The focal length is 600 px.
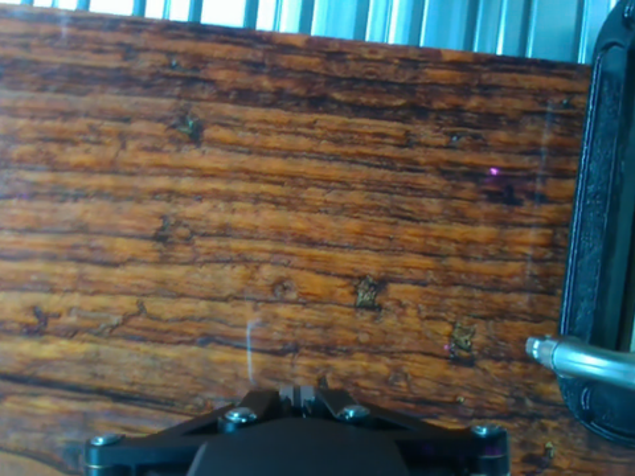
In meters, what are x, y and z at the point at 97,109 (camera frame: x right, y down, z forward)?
(-0.158, -0.092, 0.428)

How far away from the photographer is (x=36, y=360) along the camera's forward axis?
427 mm

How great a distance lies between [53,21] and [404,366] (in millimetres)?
354

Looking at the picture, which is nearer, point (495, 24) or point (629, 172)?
point (629, 172)

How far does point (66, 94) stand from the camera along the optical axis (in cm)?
42.7

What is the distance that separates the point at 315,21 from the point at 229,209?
0.492 feet

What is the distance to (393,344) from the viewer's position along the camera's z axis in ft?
1.428

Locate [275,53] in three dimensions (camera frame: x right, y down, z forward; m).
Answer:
(-0.030, -0.134, 0.432)

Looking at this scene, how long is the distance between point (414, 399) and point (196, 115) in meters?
0.259

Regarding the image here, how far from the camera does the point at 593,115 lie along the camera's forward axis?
1.393 feet

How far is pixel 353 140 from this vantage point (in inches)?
17.09

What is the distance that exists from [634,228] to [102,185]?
1.236ft

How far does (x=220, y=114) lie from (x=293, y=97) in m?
0.054

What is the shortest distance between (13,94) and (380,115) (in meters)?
0.263

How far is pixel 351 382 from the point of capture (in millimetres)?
433

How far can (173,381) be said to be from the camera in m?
0.429

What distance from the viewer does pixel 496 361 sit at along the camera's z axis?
0.438 meters

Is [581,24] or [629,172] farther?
[581,24]

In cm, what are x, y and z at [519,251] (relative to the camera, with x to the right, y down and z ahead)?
(14.7, 1.0, 43.8)

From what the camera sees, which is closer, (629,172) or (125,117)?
(629,172)

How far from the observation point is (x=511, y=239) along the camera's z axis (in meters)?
0.438
